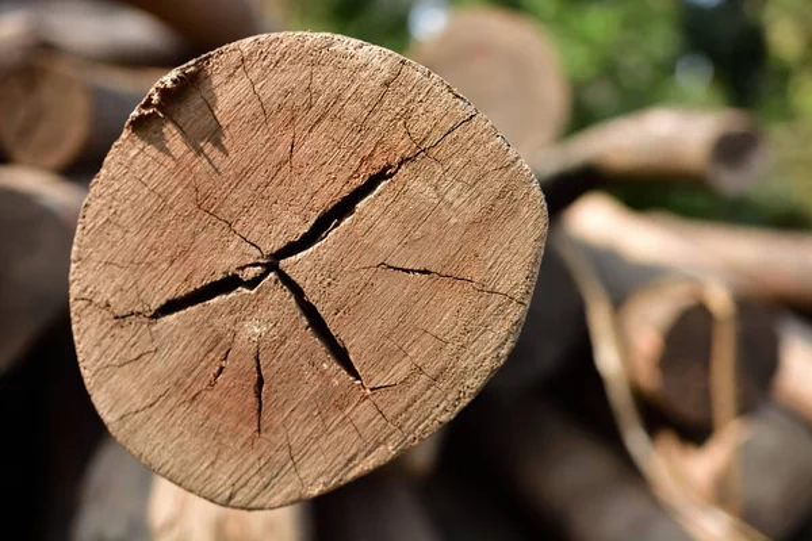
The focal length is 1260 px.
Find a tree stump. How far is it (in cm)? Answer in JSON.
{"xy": [298, 268], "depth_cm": 52.1}
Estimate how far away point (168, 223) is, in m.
0.527
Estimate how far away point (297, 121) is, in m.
0.515
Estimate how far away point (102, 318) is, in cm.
53.4
